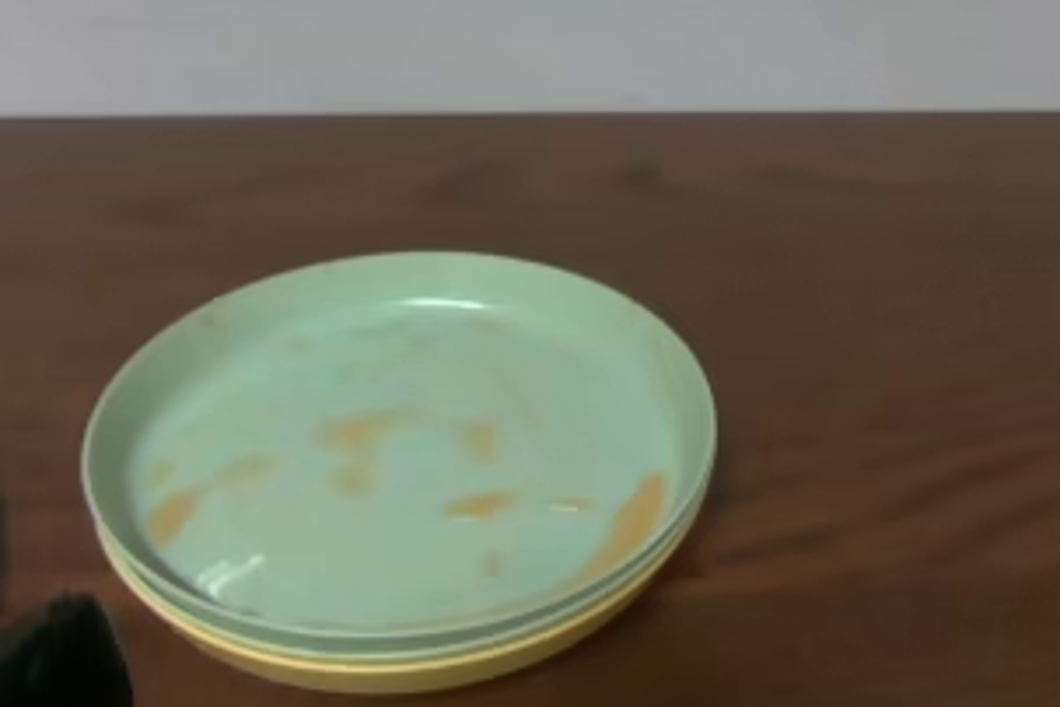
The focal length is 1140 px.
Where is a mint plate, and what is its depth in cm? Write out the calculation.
Location: (407, 439)
Endpoints: (90, 484), (713, 422)
Span in pixels = sqrt((713 - 90)^2 + (484 - 422)^2) = 626 px
Actual span ≈ 18.0 cm
Distance = focal length * actual span / span in pixels = 1140 * 18.0 / 626 = 32.8 cm
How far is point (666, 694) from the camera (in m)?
0.30
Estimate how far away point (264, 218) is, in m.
0.50
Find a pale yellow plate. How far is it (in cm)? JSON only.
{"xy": [365, 673], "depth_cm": 27.7}
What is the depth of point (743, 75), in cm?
62.6
